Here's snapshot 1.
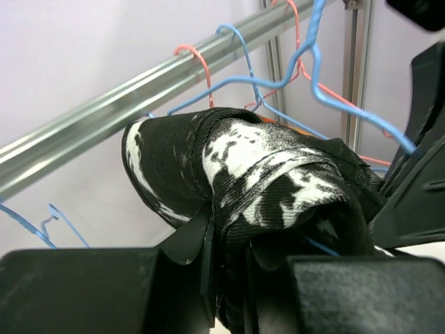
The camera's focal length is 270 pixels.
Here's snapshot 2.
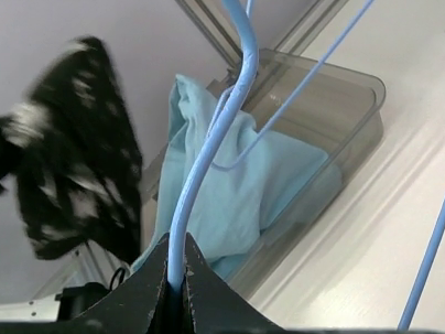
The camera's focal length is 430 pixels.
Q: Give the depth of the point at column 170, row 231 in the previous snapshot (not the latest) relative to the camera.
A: That's 31.7 in.
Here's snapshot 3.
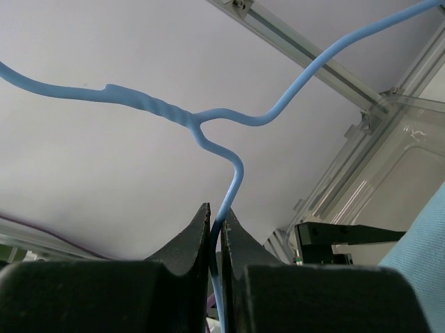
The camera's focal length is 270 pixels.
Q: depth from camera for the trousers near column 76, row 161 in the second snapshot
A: I'd estimate 18.2 in.
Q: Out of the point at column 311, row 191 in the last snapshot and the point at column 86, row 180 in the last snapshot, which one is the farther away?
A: The point at column 311, row 191 in the last snapshot is the more distant one.
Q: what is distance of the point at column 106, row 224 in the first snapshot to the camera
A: Roughly 25.6 in.
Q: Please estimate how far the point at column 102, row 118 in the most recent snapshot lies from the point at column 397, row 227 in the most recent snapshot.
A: The distance is about 26.0 in.
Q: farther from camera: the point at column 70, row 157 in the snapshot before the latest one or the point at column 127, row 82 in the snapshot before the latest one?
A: Farther: the point at column 127, row 82 in the snapshot before the latest one
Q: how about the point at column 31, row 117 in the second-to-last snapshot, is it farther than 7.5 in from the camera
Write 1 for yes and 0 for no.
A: 1
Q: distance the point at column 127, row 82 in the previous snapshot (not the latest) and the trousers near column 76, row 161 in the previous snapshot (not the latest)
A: approx 14.3 in
